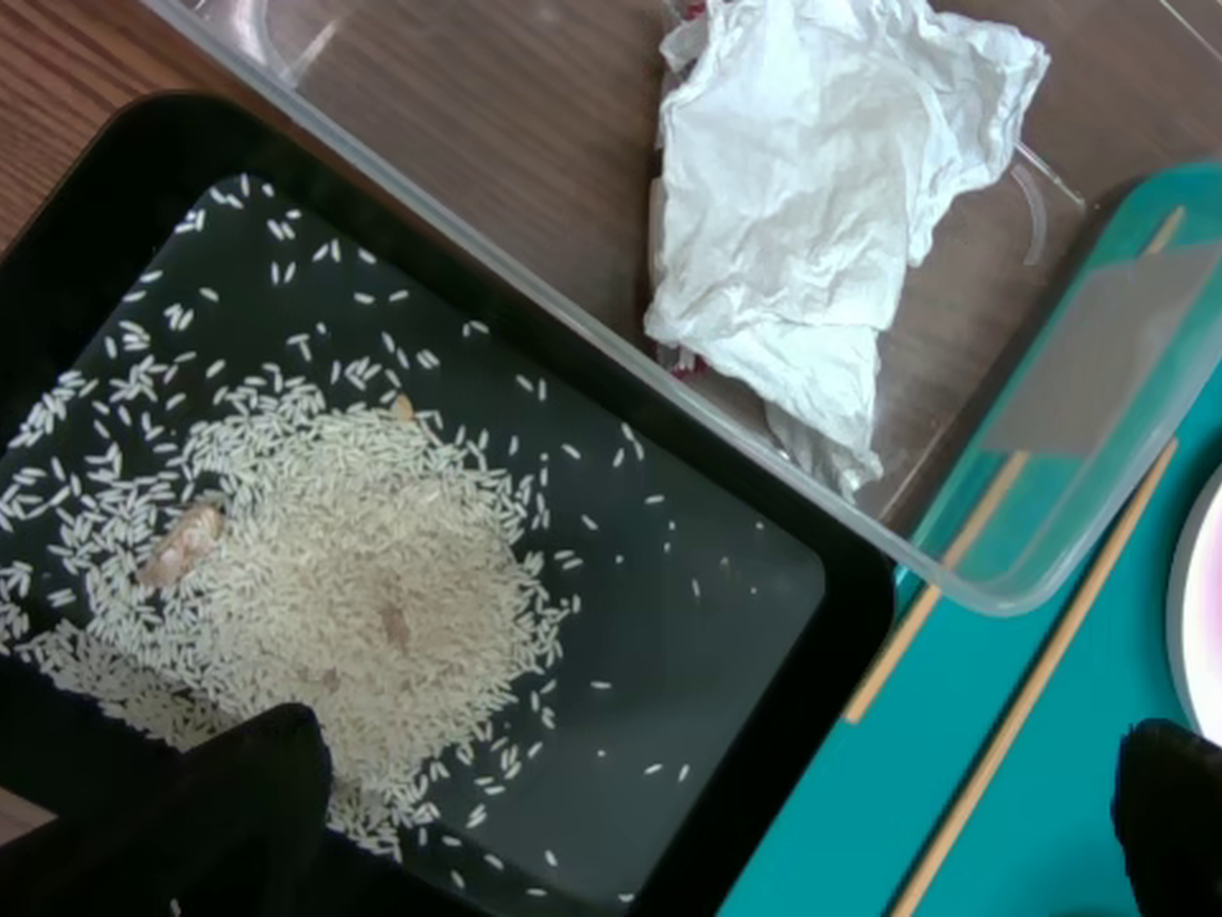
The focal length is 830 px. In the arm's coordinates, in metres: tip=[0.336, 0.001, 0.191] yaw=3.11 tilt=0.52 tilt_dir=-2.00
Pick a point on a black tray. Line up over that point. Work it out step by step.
Black tray: at (24, 734)
Going straight down, the gripper lands at: (603, 566)
Error right in the picture ≈ -0.169 m
Error up in the picture ≈ -0.047 m
Picture right, in the arm's axes = (cos(yaw), sin(yaw)) = (cos(3.11), sin(3.11)) = (-1.000, 0.032)
Picture up, in the arm's axes = (-sin(yaw), cos(yaw)) = (-0.032, -1.000)
Move = error right · picture right + error up · picture up = -0.169 · (-1.000, 0.032) + (-0.047) · (-0.032, -1.000) = (0.171, 0.042) m
Target = tip + move = (0.336, 0.001) + (0.171, 0.042) = (0.507, 0.043) m
Length of the move = √(0.171² + 0.042²) = 0.176 m
Lined up already (within 0.02 m)? 0.176 ≥ 0.02, so no
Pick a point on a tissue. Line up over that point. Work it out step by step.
Tissue: at (851, 100)
Going straight down, the gripper lands at: (603, 566)
Error right in the picture ≈ 0.071 m
Error up in the picture ≈ 0.149 m
Picture right, in the arm's axes = (cos(yaw), sin(yaw)) = (cos(3.11), sin(3.11)) = (-1.000, 0.032)
Picture up, in the arm's axes = (-sin(yaw), cos(yaw)) = (-0.032, -1.000)
Move = error right · picture right + error up · picture up = 0.071 · (-1.000, 0.032) + 0.149 · (-0.032, -1.000) = (-0.076, -0.147) m
Target = tip + move = (0.336, 0.001) + (-0.076, -0.147) = (0.260, -0.146) m
Length of the move = √((-0.076)² + (-0.147)²) = 0.165 m
Lined up already (within 0.02 m)? 0.165 ≥ 0.02, so no
